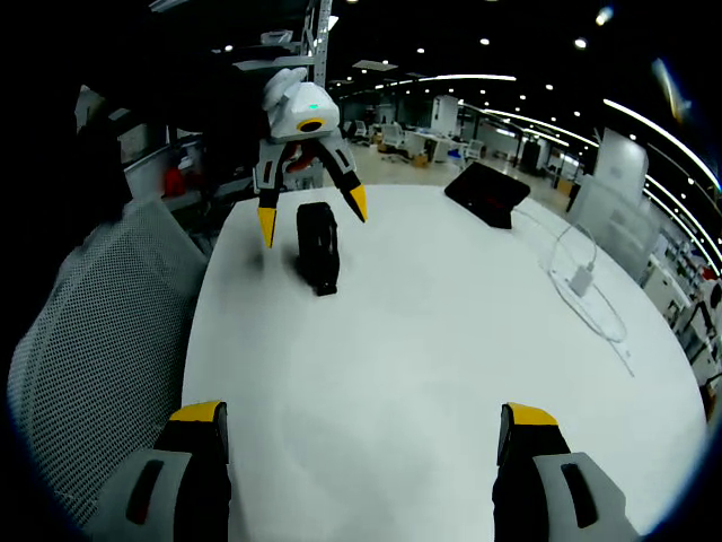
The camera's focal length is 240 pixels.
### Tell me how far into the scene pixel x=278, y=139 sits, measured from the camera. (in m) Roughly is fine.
0.21 m

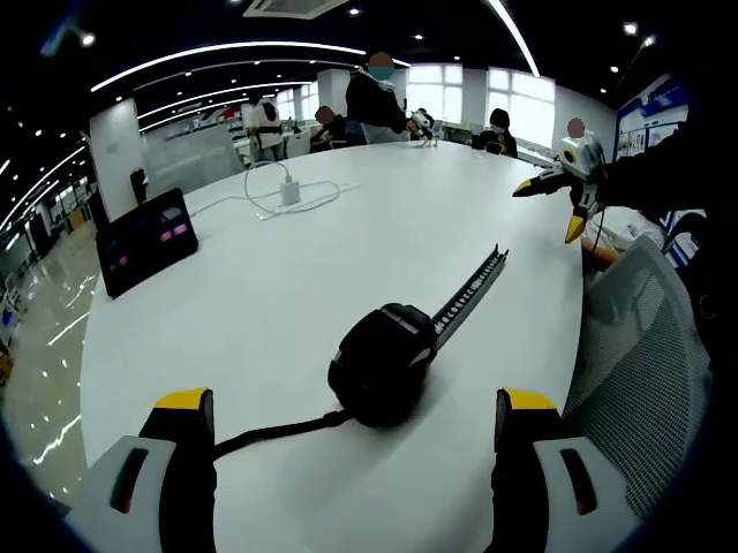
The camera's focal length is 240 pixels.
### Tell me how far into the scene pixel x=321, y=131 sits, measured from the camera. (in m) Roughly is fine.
3.00 m

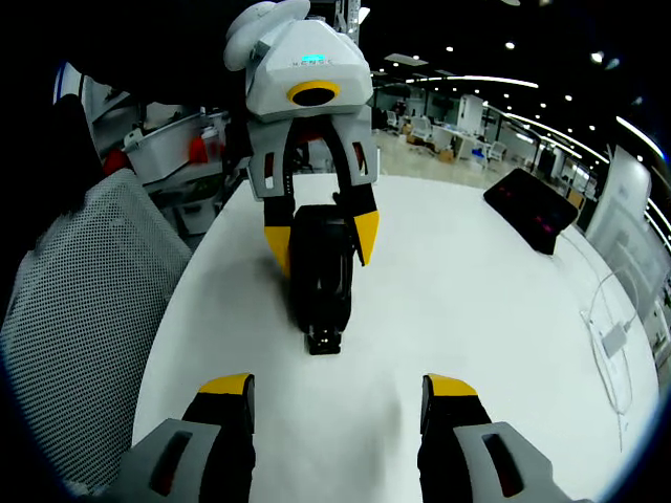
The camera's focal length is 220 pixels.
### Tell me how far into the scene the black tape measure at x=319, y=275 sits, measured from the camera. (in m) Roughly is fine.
0.15 m

